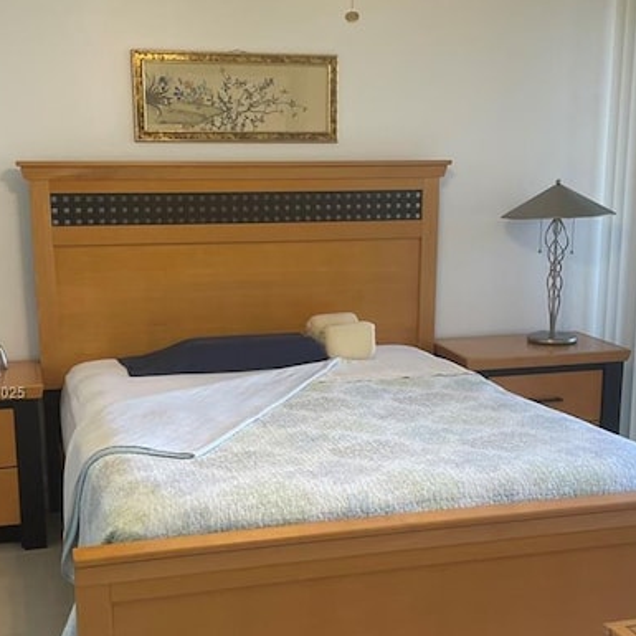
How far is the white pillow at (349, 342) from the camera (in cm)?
403.1
